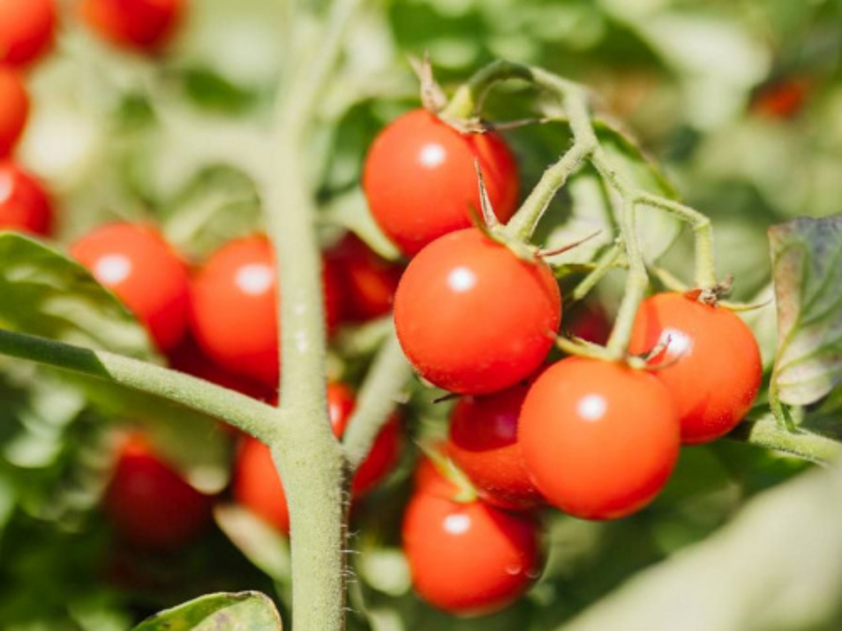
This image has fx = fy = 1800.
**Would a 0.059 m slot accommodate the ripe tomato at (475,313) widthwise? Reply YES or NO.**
YES

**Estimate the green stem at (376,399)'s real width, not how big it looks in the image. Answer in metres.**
0.007 m

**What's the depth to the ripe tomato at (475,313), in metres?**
0.287 m

